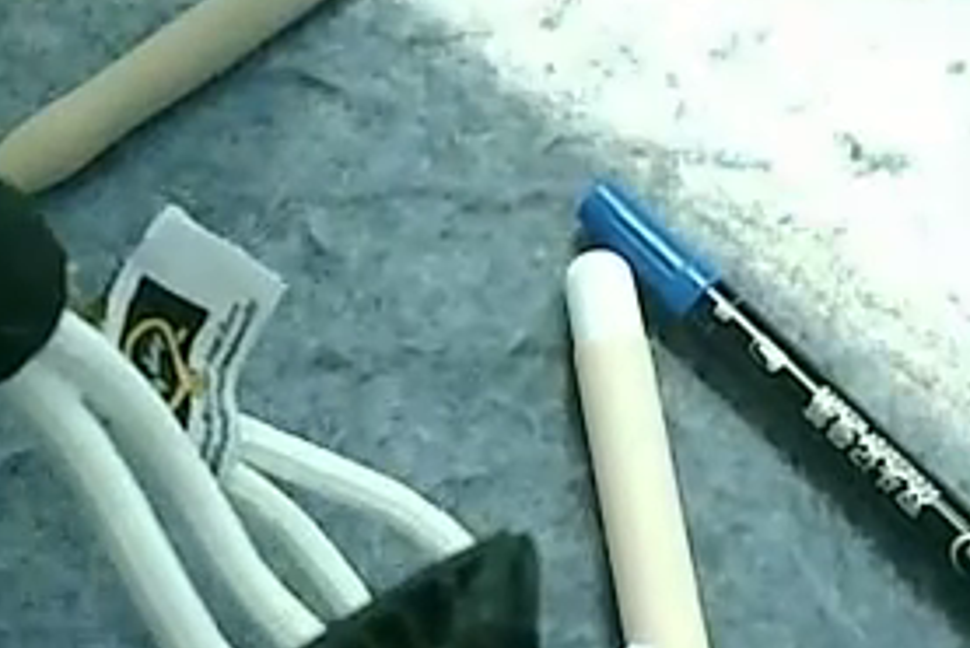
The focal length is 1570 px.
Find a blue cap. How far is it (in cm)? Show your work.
Position in the image: (674, 274)
Edges: (585, 200), (698, 295)
Size in pixels = sqrt((698 - 585)**2 + (295 - 200)**2) = 148 px
Actual size ~ 2.4 cm
Depth = focal length * actual size / size in pixels = 1570 * 2.4 / 148 = 25.5 cm
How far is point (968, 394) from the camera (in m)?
0.252
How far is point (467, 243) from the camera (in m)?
0.256
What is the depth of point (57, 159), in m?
0.251
